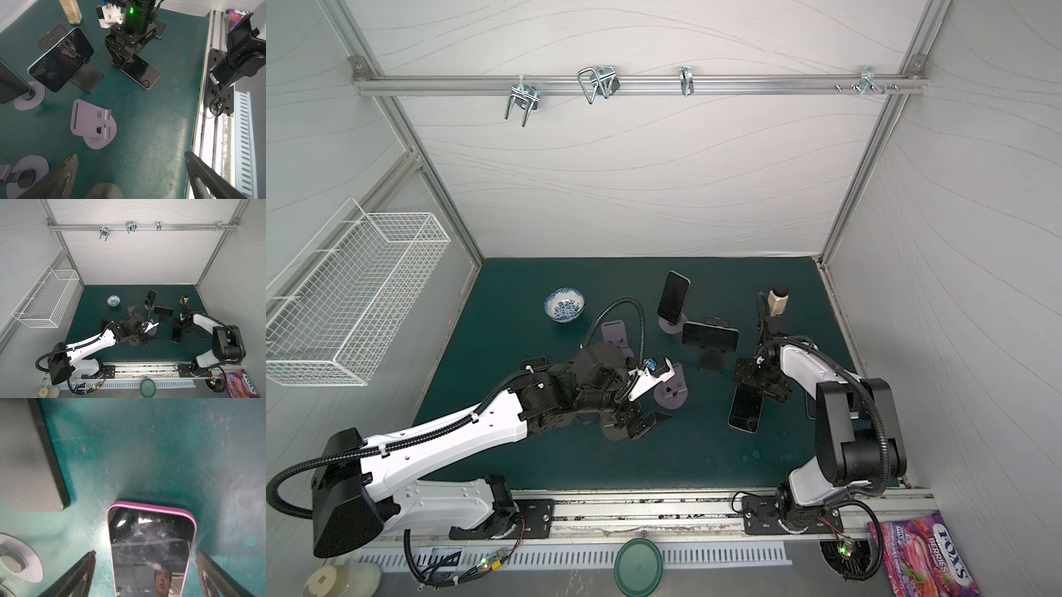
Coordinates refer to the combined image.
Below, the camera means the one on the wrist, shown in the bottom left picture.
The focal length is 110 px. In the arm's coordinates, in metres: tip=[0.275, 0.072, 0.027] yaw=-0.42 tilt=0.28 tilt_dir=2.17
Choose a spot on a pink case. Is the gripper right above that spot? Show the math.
Pink case: at (151, 544)
Spot straight below the gripper: (146, 551)
Gap right in the image ≈ 0.005 m
Gap up in the image ≈ 0.008 m
Image right, in the arm's axes = (cos(yaw), sin(yaw)) = (cos(-0.42), sin(-0.42)) = (0.913, -0.408)
Image up, in the arm's axes = (-sin(yaw), cos(yaw)) = (0.408, 0.913)
Move = gap right × image right + gap up × image up = 0.005 × (0.913, -0.408) + 0.008 × (0.408, 0.913) = (0.008, 0.005) m
New position = tip + move = (0.275, 0.072) + (0.008, 0.005) = (0.283, 0.077) m
Distance to move = √(0.008² + 0.005²) = 0.009 m
Lined up (within 0.02 m)? 0.009 < 0.02, so yes
